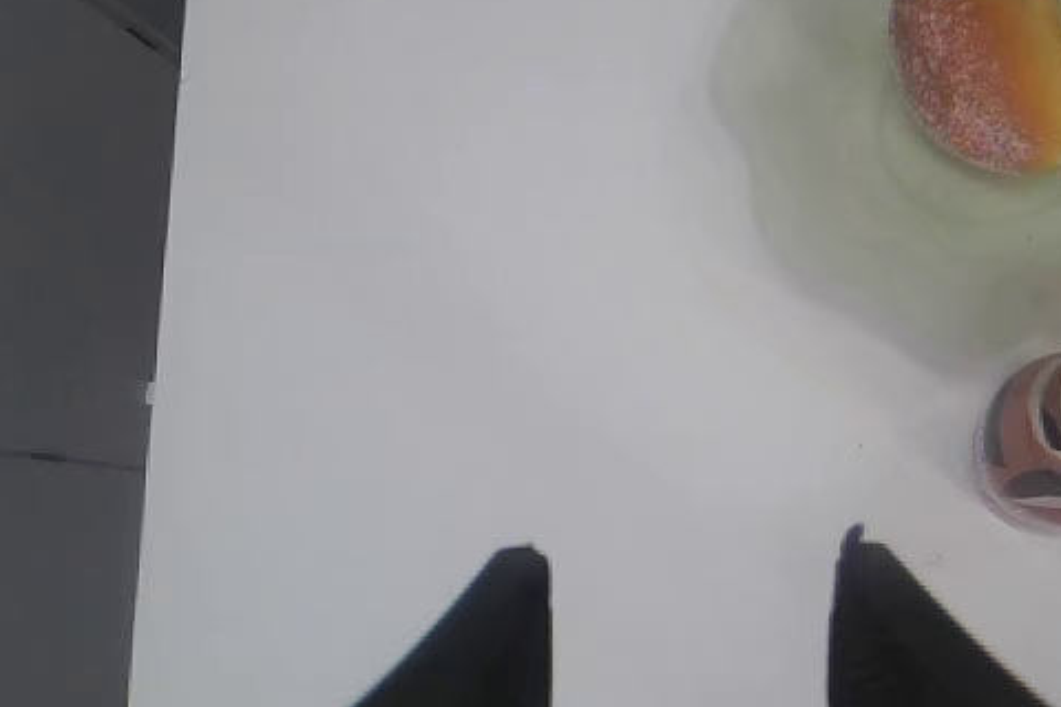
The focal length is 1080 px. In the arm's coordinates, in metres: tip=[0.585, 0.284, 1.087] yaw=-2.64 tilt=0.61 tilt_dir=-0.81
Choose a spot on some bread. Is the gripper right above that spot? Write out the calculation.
Bread: pixel (989, 62)
Going straight down, the gripper lands at: (820, 592)
Gap right in the image ~ 0.068 m
Gap up in the image ~ 0.191 m
Image right, in the arm's axes = (cos(yaw), sin(yaw)) = (cos(-2.64), sin(-2.64)) = (-0.877, -0.481)
Image up, in the arm's axes = (-sin(yaw), cos(yaw)) = (0.481, -0.877)
Move = gap right * image right + gap up * image up = 0.068 * (-0.877, -0.481) + 0.191 * (0.481, -0.877) = (0.032, -0.200) m
Target = tip + move = (0.585, 0.284) + (0.032, -0.200) = (0.617, 0.084) m
Length of the move = sqrt(0.032**2 + (-0.200)**2) = 0.203 m
Lined up (within 0.02 m)? 0.203 >= 0.02, so no
